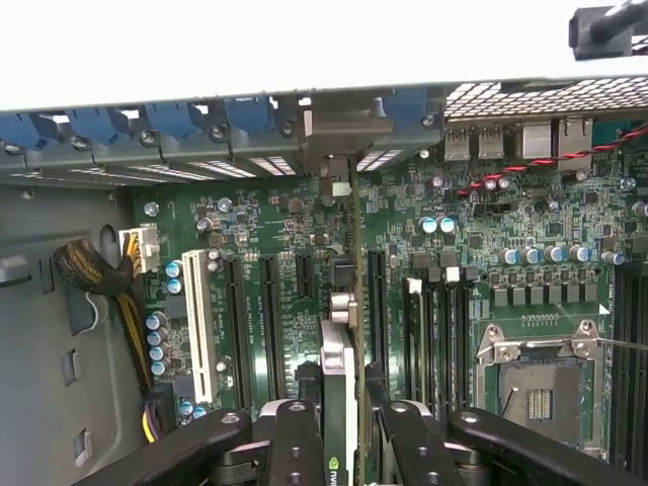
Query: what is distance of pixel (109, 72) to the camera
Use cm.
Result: 7.3
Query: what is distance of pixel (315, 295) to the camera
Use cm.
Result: 23.1
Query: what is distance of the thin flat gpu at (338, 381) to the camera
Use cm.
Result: 12.6
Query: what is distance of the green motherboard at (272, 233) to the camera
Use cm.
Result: 22.7
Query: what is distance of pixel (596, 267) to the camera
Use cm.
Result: 22.9
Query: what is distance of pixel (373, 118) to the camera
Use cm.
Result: 10.7
